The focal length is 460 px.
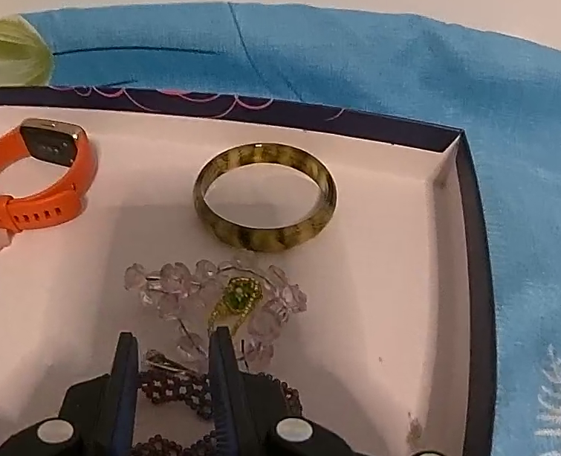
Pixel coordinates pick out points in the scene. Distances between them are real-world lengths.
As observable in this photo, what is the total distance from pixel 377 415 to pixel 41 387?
4.39 inches

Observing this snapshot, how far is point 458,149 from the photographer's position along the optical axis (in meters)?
0.194

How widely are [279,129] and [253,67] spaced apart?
8.2 centimetres

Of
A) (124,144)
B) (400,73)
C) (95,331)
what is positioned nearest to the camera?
(95,331)

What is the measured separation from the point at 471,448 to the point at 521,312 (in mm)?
74

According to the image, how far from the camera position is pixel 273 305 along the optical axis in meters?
0.158

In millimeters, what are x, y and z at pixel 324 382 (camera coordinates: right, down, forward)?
(16, 49, 142)

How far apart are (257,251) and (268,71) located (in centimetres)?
14.2

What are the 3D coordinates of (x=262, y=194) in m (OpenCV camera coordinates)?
(-0.008, -0.015, 0.202)

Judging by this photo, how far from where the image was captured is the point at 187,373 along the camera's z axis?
0.454ft

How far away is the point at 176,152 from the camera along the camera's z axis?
8.64 inches

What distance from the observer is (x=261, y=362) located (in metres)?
0.143

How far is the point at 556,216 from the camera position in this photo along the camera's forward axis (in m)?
0.197

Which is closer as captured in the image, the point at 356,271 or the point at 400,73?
the point at 356,271

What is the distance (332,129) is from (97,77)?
0.605 ft

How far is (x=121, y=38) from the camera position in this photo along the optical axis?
0.278 metres

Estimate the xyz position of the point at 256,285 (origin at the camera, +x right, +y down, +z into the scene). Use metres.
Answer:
(-0.008, 0.020, 0.161)

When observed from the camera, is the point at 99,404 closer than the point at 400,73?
Yes

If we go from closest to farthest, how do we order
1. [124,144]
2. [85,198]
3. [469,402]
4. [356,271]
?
1. [469,402]
2. [356,271]
3. [85,198]
4. [124,144]

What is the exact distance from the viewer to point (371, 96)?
0.893ft

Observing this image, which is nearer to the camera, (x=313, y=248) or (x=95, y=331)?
(x=95, y=331)

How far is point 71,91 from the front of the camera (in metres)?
0.222

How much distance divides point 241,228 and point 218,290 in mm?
27
